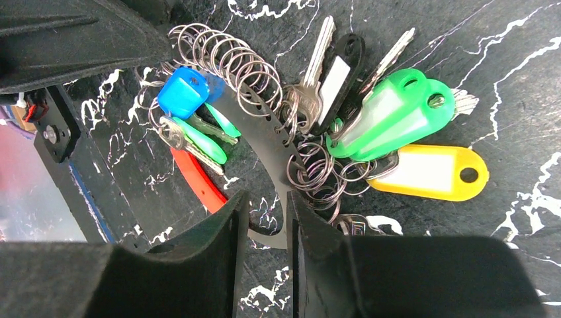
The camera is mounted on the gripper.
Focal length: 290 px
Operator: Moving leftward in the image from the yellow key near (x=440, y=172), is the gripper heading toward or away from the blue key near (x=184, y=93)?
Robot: Toward
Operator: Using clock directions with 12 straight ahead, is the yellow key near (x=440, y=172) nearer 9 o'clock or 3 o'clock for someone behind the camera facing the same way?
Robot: 3 o'clock
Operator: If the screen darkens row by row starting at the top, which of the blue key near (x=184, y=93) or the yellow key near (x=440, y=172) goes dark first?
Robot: The blue key
